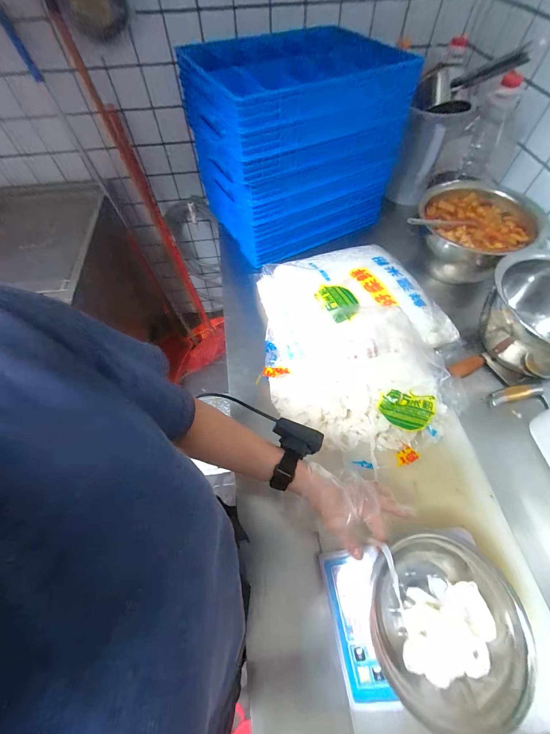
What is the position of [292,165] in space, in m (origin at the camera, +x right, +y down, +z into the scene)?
(0.039, -0.444, 0.637)

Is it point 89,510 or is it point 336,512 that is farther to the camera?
point 336,512

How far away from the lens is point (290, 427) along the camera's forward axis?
1.327ft

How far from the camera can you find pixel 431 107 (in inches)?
28.90

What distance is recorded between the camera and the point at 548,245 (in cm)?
63.7

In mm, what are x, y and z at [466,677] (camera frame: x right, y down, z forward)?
(226, 366, 341)

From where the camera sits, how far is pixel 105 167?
1.167m

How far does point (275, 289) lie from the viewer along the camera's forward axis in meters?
0.721

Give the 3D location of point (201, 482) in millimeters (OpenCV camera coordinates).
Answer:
(-58, 92, 230)

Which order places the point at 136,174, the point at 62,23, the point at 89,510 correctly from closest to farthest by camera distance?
the point at 89,510 → the point at 62,23 → the point at 136,174

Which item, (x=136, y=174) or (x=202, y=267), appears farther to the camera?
(x=202, y=267)

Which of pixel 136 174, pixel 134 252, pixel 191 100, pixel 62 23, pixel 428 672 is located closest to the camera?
pixel 428 672

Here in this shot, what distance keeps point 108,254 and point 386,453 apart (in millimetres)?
1516

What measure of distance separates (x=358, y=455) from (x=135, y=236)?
146.5 centimetres

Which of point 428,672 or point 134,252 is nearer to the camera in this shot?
point 428,672

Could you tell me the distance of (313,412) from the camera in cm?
55.2

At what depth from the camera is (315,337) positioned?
61.7 centimetres

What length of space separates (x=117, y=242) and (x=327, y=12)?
3.743 ft

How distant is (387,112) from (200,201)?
89.8cm

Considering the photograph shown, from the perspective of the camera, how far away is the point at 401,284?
2.212 feet

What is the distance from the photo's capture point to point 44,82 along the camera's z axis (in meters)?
0.944

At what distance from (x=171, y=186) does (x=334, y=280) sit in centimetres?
103.2

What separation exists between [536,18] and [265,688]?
5.045ft
